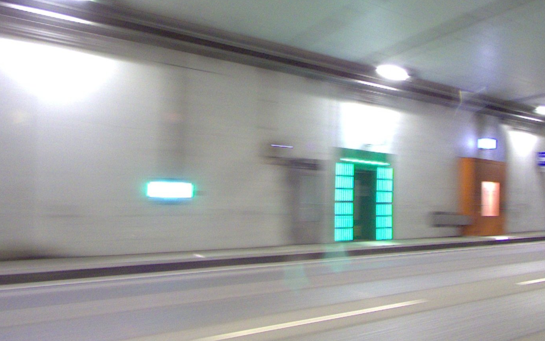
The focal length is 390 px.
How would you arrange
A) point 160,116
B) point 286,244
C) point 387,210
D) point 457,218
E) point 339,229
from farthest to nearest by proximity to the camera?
point 457,218 → point 387,210 → point 339,229 → point 286,244 → point 160,116

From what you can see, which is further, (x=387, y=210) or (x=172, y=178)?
(x=387, y=210)

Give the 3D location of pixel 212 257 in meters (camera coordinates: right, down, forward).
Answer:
(-1.22, 1.71, 7.86)

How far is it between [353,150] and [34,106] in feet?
26.4

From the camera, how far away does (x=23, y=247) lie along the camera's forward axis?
706 cm

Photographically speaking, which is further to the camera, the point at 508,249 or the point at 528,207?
the point at 528,207

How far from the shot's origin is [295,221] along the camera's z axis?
1018 cm

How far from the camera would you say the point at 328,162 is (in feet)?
36.0

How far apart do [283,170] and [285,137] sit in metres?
0.84

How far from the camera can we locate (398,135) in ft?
41.0

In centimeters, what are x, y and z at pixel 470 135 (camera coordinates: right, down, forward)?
(726, -123, 1448)

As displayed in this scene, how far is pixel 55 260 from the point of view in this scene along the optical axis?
7205mm

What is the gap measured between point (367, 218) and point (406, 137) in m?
2.89

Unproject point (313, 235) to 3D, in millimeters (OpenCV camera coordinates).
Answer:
(1107, 1707, 10489)

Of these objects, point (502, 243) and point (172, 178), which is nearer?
point (172, 178)

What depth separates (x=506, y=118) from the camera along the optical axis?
15.9m

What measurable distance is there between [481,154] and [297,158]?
869 cm

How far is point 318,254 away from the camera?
9.07m

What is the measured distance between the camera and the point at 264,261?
822 centimetres

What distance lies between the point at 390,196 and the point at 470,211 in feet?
11.7

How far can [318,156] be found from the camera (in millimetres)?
10806

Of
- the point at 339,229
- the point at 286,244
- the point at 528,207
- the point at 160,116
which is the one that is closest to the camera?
the point at 160,116

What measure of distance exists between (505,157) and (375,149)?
7191 mm
